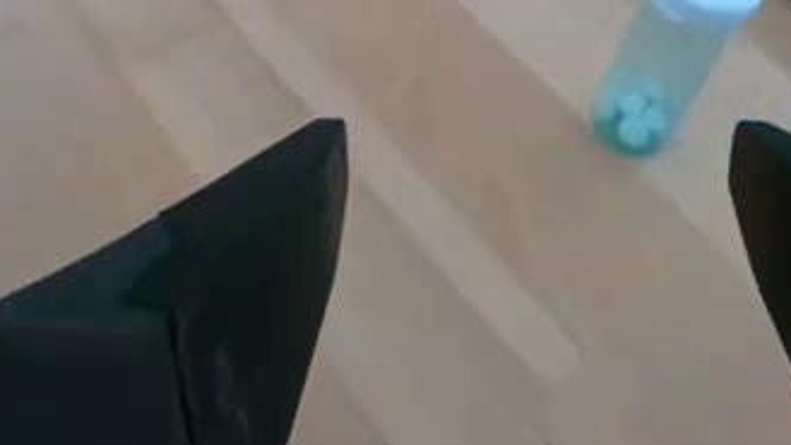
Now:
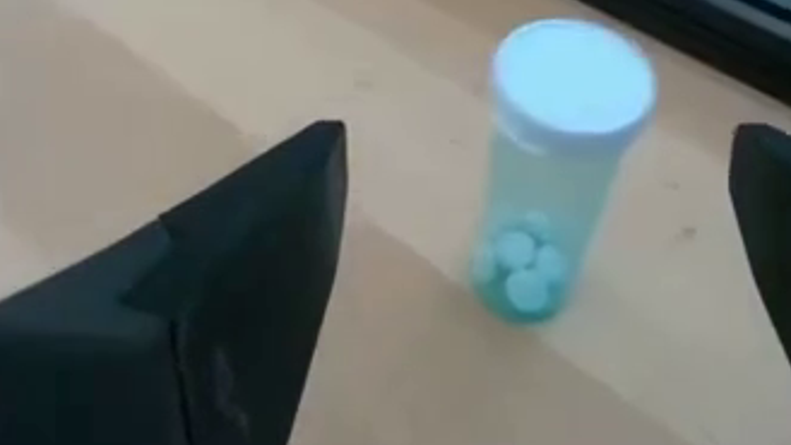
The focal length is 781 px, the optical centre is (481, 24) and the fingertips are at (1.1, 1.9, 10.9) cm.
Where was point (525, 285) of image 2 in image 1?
[633, 127]
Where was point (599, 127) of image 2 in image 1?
[724, 7]
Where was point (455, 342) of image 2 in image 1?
[570, 167]
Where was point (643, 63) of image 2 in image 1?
out of view
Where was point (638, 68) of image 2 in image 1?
out of view
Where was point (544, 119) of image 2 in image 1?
out of view
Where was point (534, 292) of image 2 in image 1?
[639, 133]
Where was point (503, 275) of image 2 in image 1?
[619, 117]
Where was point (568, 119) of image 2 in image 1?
out of view
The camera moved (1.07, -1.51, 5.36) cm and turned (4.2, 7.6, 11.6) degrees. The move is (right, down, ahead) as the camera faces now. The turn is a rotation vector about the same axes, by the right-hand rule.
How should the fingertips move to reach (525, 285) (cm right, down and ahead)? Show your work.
In image 1: (633, 127)
Lens distortion: small
Without the rotation = (633, 127) rotated by (-4.2, -7.6, -11.6) degrees = (552, 161)
Parallax in y = 161 - 285 = -124 px
Pixels from centre = 161 - 24 = 137 px
Depth = (focal length * move down - pixels from centre * move ahead) / parallax = (781 * (-1.51) - 137 * 5.36) / (-124) = (-1179.31 - 734.32) / (-124) = -1913.63 / (-124) = 15.4 cm
Right of the camera = (x - centre x) * depth / focal length = (525 - 481) * 15.4 / 781 = 0.9 cm
Down from the camera = (y - centre y) * depth / focal length = (285 - 24) * 15.4 / 781 = 5.1 cm
Offset = (right, down, depth) - fingertips = (0.9, 5.1, 15.4) - (1.1, 1.9, 10.9) = (-0.2, 3.2, 4.5) cm
Between the fingers? no
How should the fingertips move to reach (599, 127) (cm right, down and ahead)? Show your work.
In image 1: (724, 7)
Lens distortion: small
Without the rotation = (724, 7) rotated by (-4.2, -7.6, -11.6) degrees = (612, 27)
Parallax in y = 27 - 127 = -100 px
Pixels from centre = 27 - 24 = 3 px
Depth = (focal length * move down - pixels from centre * move ahead) / parallax = (781 * (-1.51) - 3 * 5.36) / (-100) = (-1179.31 - 16.08) / (-100) = -1195.39 / (-100) = 12.0 cm
Right of the camera = (x - centre x) * depth / focal length = (599 - 481) * 12.0 / 781 = 1.8 cm
Down from the camera = (y - centre y) * depth / focal length = (127 - 24) * 12.0 / 781 = 1.6 cm
Offset = (right, down, depth) - fingertips = (1.8, 1.6, 12.0) - (1.1, 1.9, 10.9) = (0.7, -0.3, 1.1) cm
Between the fingers? maybe
